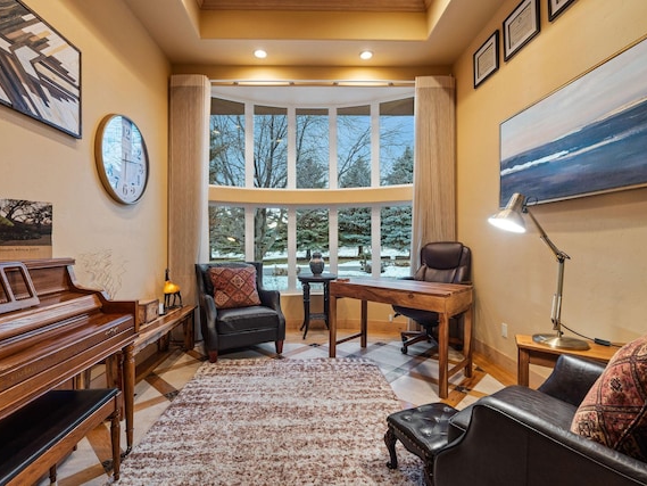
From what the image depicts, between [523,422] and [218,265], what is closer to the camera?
[523,422]

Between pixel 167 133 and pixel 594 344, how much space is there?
162 inches

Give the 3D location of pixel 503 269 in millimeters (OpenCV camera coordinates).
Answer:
(1594, 234, 2776)

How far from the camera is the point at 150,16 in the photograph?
2.75m

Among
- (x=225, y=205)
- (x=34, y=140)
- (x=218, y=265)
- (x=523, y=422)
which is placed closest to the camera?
(x=523, y=422)

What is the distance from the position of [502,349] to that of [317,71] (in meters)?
3.51

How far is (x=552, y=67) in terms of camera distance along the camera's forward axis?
2234mm

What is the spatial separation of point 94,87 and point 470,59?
11.4 ft

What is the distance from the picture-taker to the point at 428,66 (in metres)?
3.66

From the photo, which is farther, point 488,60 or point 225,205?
point 225,205

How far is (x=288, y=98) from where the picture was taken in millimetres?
4133

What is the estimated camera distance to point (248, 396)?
2.23m

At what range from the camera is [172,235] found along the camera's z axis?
3.37 metres

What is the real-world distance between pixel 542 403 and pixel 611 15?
2.17 metres

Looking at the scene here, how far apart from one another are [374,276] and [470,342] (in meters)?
1.74

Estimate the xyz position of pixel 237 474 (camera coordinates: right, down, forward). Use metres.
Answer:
(-0.43, 1.15, 1.49)

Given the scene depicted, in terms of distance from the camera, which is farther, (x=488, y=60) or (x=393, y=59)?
(x=393, y=59)

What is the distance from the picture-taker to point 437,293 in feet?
7.72

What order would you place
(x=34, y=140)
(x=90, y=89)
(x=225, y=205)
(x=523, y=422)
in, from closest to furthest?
1. (x=523, y=422)
2. (x=34, y=140)
3. (x=90, y=89)
4. (x=225, y=205)

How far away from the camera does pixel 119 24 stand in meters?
2.48

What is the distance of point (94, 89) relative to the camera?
217 centimetres

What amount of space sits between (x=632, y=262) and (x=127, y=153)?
3.58 m

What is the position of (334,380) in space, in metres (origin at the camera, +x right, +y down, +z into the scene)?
(0.09, 1.14, 2.51)
